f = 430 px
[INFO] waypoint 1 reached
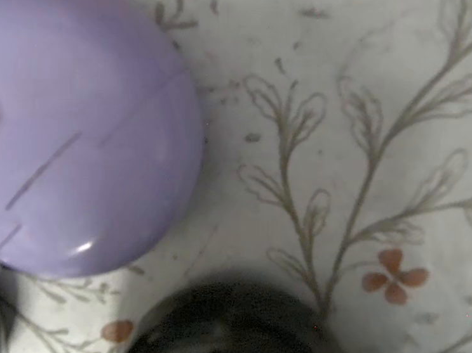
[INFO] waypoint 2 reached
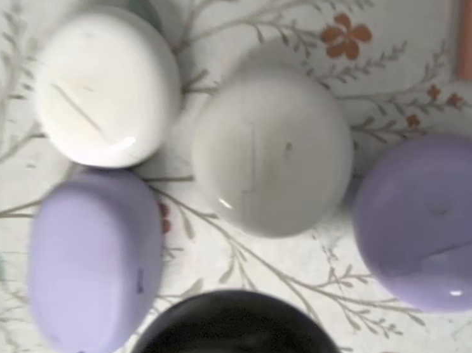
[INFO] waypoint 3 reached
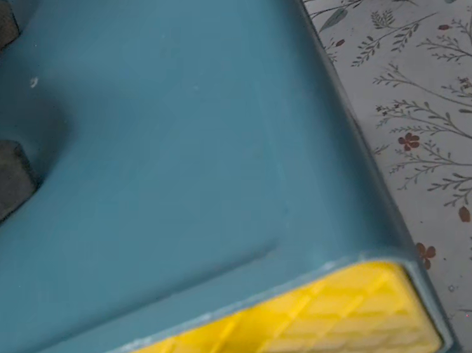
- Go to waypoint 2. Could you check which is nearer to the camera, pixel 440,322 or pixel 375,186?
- Pixel 375,186.
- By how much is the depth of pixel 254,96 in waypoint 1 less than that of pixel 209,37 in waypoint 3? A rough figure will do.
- 1 in.
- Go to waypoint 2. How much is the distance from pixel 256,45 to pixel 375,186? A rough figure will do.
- 2 in.
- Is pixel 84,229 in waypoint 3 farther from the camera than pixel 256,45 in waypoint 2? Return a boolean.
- False
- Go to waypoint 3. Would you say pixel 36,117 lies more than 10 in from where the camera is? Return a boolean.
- False
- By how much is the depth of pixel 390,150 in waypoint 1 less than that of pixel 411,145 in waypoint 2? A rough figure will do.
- 2 in.
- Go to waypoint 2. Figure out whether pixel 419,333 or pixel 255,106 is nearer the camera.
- Pixel 255,106.
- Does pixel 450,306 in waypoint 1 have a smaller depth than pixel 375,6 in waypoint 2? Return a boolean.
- True
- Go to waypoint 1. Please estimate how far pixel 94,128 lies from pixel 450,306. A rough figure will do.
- 3 in.
